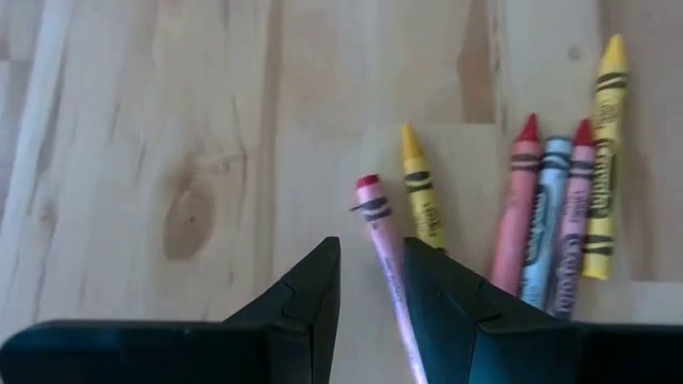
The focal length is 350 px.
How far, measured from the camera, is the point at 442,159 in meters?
0.126

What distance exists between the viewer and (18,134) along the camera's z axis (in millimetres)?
125

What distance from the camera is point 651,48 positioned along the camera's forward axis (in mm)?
135

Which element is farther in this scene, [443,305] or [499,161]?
[499,161]

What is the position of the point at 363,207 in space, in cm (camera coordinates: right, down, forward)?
(0.7, 0.4, 12.0)

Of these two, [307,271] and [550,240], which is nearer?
[307,271]

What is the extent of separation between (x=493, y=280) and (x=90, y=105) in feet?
0.521

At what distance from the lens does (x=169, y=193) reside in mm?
122

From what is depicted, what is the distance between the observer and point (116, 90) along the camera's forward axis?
0.129 m

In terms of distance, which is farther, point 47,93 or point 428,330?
point 47,93

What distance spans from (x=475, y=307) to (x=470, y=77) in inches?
3.87

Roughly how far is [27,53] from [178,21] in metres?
0.058

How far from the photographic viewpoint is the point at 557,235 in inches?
4.55

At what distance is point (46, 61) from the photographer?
13.1cm

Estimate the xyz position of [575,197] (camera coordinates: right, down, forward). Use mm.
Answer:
(79, 1, 117)

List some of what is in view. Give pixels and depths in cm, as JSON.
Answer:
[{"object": "pink crayon", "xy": [381, 240], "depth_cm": 11.8}]

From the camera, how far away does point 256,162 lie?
125 mm

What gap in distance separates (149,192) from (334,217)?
0.218 feet
